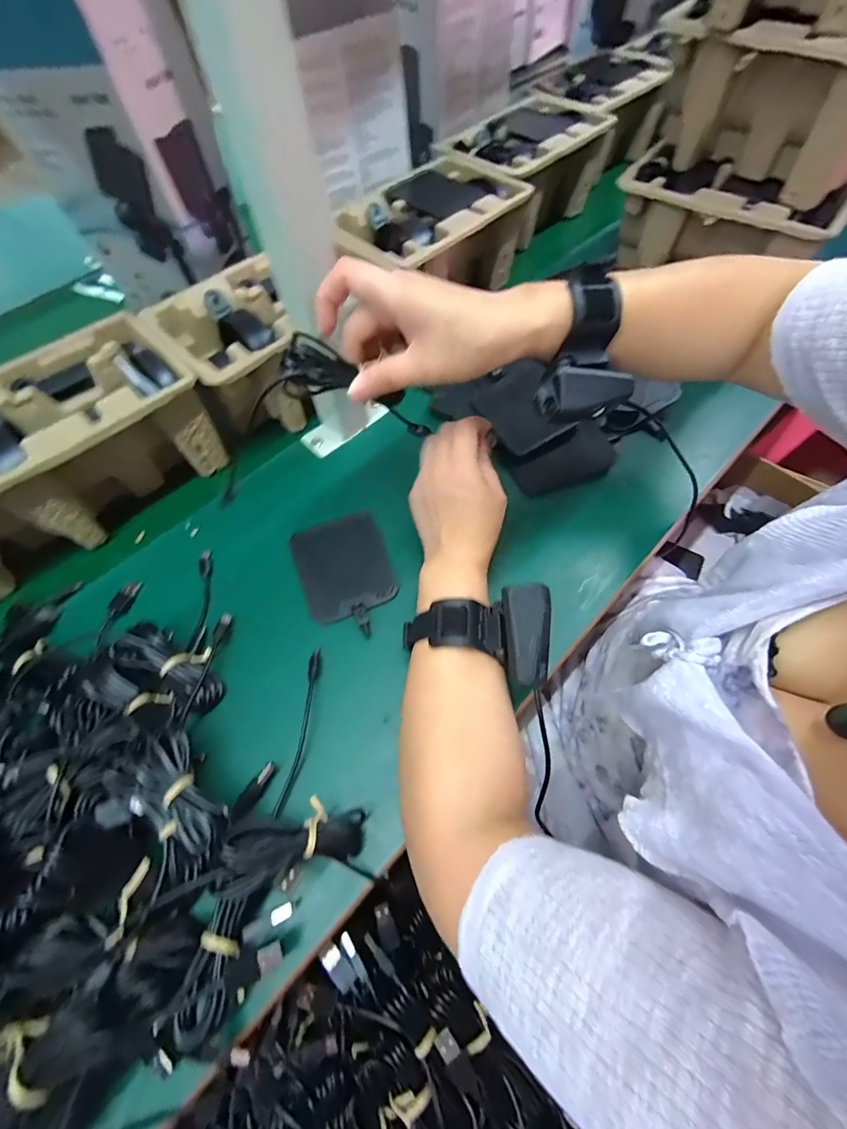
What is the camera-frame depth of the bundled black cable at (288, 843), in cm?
26.4
